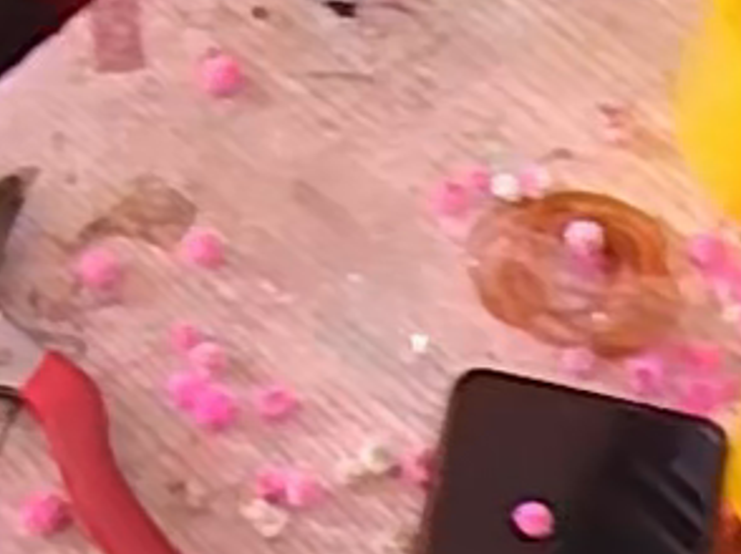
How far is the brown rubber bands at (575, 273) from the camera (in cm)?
46.5
